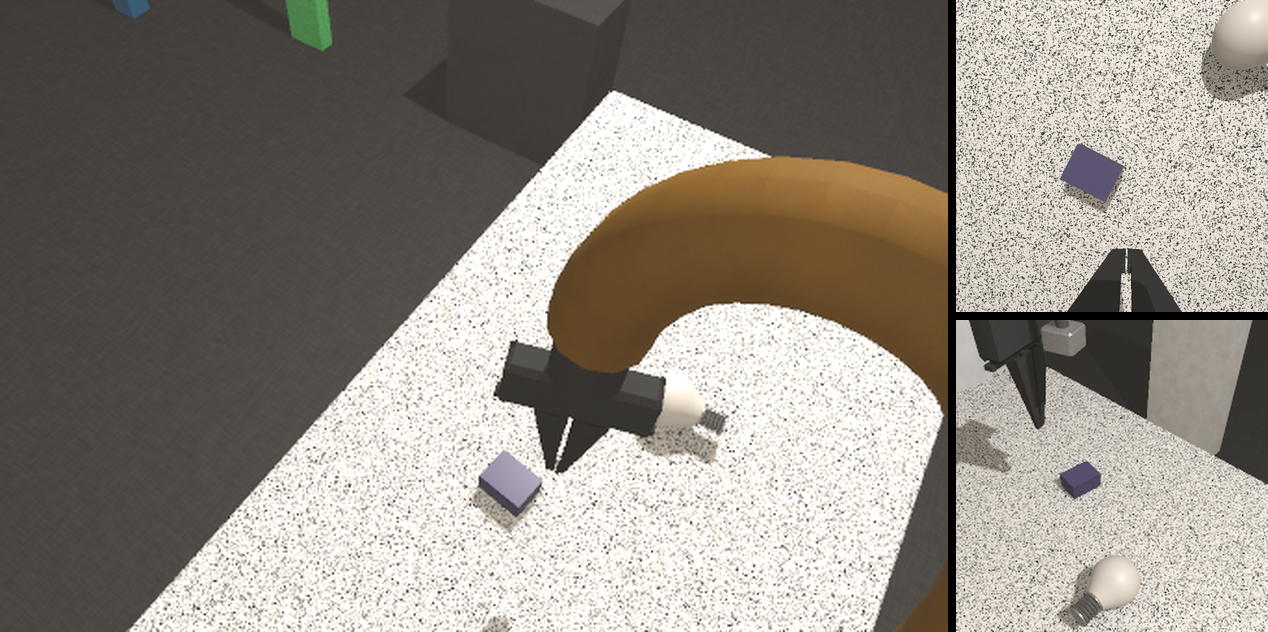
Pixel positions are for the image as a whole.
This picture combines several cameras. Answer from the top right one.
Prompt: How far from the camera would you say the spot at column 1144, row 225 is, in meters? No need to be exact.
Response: ~0.24 m

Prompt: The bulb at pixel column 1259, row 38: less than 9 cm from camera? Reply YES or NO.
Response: NO

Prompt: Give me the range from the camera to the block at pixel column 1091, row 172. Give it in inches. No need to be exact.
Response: ~9 in

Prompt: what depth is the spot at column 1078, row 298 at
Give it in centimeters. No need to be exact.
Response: ~7 cm

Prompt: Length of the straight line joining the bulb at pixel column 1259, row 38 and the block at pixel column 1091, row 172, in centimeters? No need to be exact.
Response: ~18 cm

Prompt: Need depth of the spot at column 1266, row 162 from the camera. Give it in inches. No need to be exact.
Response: ~9 in

